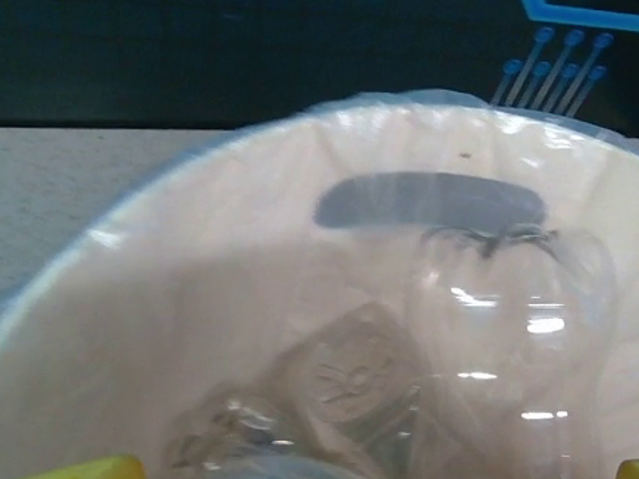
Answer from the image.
Find the distance between the surface at 520,332 and the camera. Use meters. 0.219m
Find the real distance, not the image one, between the surface at 323,30 and the surface at 520,332. Use meters. 0.383m
how far between the surface at 529,178 and the surface at 601,282
Use meters. 0.052m
What's the difference between how far the surface at 323,30 is and how far the surface at 423,209 is from the camera, in meters? 0.317m
How far away from the viewer does the surface at 529,178 sit, in meters? 0.194m
